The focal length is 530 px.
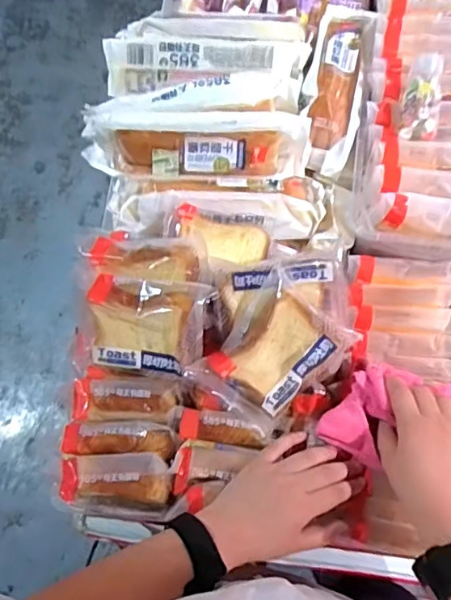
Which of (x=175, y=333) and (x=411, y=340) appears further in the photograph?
(x=411, y=340)

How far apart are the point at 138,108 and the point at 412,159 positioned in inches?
12.06

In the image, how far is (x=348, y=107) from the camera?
613 mm

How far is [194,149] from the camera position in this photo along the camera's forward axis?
1.960 feet

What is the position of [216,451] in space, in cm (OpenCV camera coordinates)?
(-0.9, 15.3, 53.0)

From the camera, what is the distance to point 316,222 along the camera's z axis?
609mm

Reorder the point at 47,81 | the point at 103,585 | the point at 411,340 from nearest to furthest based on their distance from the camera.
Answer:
1. the point at 103,585
2. the point at 411,340
3. the point at 47,81

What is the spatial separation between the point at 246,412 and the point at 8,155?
4.576 ft

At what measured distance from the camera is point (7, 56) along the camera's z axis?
5.761 feet

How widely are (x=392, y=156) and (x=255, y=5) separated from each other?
37.3cm

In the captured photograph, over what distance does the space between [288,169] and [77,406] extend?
35.0 centimetres

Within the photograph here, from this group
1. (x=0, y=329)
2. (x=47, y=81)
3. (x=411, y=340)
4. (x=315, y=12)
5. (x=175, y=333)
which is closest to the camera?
(x=175, y=333)

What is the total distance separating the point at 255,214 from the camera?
0.601 metres

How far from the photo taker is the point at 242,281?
20.76 inches

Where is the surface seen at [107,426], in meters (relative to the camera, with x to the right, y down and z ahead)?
(-0.124, 0.134, 0.549)

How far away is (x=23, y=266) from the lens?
1.493 m

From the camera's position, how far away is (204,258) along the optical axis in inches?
20.54

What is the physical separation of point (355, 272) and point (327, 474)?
227 mm

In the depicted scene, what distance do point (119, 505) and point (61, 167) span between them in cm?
127.5

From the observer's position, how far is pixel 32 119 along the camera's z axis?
1.662 m

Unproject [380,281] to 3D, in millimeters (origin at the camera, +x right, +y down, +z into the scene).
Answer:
(171, -20, 597)

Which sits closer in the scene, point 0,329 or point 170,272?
point 170,272

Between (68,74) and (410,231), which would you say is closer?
(410,231)
